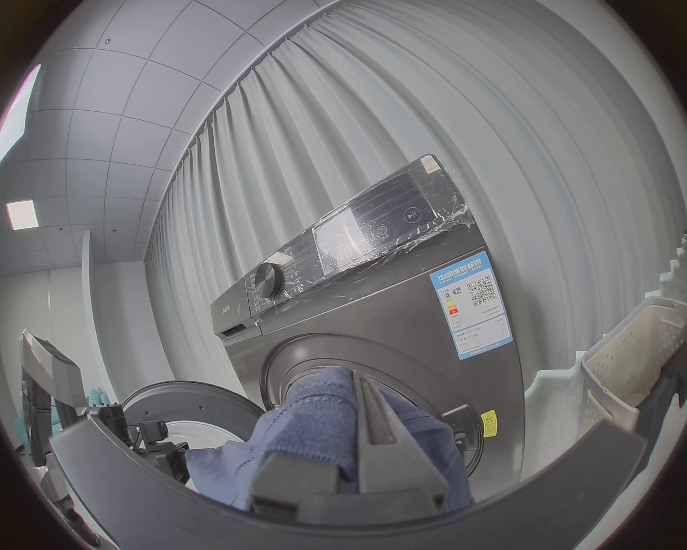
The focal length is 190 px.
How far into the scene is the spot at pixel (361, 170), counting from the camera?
Looks like 31.4 inches.

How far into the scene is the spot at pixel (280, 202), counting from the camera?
Looks like 37.7 inches.

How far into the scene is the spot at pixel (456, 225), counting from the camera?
Looks like 6.8 inches.

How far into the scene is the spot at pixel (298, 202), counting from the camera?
Looks like 35.4 inches.

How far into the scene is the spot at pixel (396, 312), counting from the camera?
Looks like 8.6 inches.

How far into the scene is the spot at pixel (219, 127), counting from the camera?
Looks like 49.7 inches.

